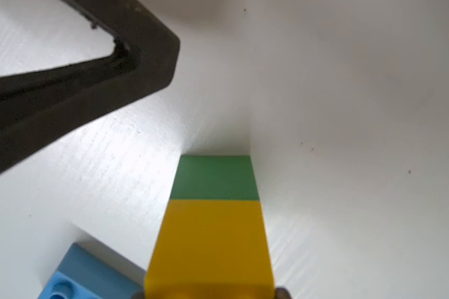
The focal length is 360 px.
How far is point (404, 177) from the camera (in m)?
0.160
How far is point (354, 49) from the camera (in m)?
0.146
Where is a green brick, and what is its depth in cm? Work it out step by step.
Pixel: (214, 176)
Endpoints: (175, 177), (255, 178)
Size in the image = sqrt((255 - 175)**2 + (178 - 177)**2) = 80 px
True size ~ 3.1 cm
Depth = focal length * true size / size in the image = 360 * 3.1 / 80 = 13.9 cm
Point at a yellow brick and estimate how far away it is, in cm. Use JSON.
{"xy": [209, 240], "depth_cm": 10.0}
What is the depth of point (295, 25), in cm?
14.4
